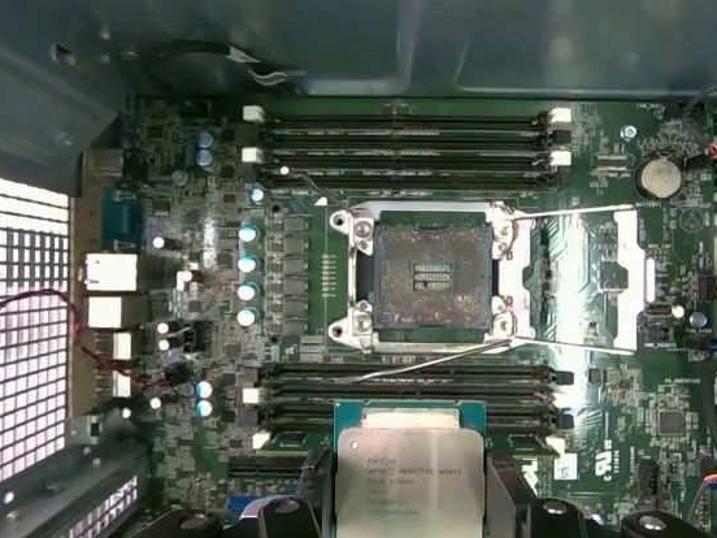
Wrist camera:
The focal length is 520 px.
distance camera the point at <657, 144>
In inches, please. Tell me briefly.
10.0 in from the camera.
distance camera the cpu located at <407, 484>
In inches, please. Tell me briefly.
5.9 in from the camera.
distance camera the black socket located at <431, 274>
In inches, please. Tell me briefly.
10.1 in from the camera.
distance camera the point at <53, 156>
In inches, please. Tell me briefly.
8.1 in from the camera.
